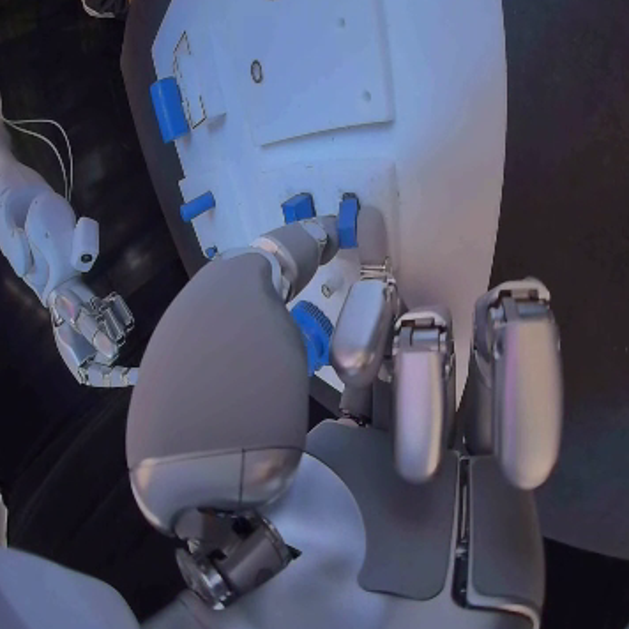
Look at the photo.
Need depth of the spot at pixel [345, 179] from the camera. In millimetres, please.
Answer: 128 mm
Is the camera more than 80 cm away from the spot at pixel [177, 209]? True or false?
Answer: false
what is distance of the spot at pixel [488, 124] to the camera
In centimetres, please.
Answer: 6.8 cm
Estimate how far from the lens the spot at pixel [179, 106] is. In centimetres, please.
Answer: 21.1 cm
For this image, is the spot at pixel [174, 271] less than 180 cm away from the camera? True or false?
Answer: true
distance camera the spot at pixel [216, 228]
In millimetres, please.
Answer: 289 mm
